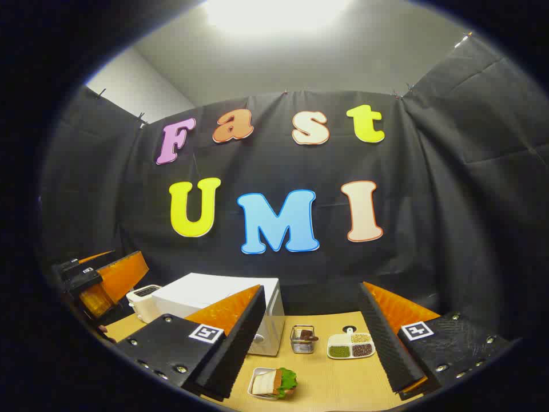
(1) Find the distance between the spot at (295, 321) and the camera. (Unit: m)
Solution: Roughly 0.640 metres.
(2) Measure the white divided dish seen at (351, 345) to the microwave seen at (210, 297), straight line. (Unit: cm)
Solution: Roughly 48.9 centimetres.
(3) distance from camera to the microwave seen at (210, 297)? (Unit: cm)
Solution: Roughly 48.8 centimetres.
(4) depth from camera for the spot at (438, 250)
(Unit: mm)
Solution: Roughly 544 millimetres.
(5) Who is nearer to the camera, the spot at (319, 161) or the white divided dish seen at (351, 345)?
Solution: The white divided dish seen at (351, 345).
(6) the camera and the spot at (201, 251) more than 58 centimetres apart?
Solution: Yes.
